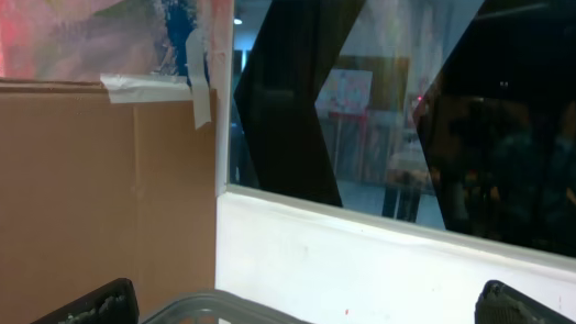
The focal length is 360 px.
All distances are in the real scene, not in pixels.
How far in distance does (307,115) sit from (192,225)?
13.80 inches

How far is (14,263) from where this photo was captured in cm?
49.2

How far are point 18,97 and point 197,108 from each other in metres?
0.33

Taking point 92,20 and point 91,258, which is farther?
point 91,258

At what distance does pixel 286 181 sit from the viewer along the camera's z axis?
0.82m

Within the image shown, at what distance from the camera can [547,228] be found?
585 mm

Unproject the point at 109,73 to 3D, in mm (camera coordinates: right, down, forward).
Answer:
(-282, -141, 580)

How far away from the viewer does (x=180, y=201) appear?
29.69 inches

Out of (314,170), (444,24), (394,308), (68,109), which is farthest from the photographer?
(314,170)

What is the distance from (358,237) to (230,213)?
321 mm

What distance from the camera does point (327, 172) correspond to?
773mm

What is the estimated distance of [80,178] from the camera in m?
0.56

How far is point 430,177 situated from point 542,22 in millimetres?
310

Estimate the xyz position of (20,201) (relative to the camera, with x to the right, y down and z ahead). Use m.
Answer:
(-0.356, 0.053, 0.487)

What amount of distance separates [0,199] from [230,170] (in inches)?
18.74

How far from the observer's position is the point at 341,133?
0.75 m

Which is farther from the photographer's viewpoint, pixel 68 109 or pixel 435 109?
pixel 435 109

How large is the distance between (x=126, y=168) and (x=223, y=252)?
1.169 ft

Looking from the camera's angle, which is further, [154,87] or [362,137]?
[362,137]

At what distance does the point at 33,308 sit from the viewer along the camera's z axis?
0.52 metres

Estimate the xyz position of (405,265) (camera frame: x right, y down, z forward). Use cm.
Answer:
(22.8, 20.0, 67.6)

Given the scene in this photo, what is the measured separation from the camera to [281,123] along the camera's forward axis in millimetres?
810

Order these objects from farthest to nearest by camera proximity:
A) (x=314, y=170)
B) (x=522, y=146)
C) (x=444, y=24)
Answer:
1. (x=314, y=170)
2. (x=444, y=24)
3. (x=522, y=146)
